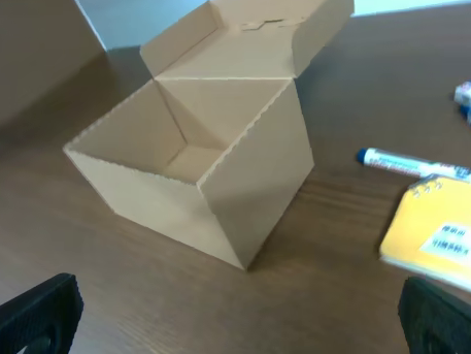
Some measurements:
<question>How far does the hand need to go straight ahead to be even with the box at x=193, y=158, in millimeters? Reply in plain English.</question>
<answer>Measured along the approach axis, the fingertips are short of the box at x=193, y=158 by 323 mm.</answer>
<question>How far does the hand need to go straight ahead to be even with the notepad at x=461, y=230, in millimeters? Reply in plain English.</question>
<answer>Measured along the approach axis, the fingertips are short of the notepad at x=461, y=230 by 117 mm.</answer>
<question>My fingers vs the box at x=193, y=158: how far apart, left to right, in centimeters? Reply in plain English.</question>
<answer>With respect to the gripper tips, the lateral displacement of the box at x=193, y=158 is 6.4 cm to the left.</answer>
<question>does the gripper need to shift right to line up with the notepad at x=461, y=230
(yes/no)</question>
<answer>Yes</answer>
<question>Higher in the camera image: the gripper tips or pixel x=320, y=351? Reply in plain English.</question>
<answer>In the camera image, the gripper tips appear higher than pixel x=320, y=351.</answer>
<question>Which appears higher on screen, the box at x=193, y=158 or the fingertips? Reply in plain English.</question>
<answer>The box at x=193, y=158 is higher in the image.</answer>
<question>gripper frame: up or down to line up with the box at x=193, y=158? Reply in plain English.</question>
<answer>In the gripper's frame, the vertical direction toward the box at x=193, y=158 is down.</answer>
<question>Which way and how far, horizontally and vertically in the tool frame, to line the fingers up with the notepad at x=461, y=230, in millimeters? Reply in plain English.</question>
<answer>Aligning the claw with the notepad at x=461, y=230 in the tool frame takes 149 mm to the right and 62 mm down.</answer>
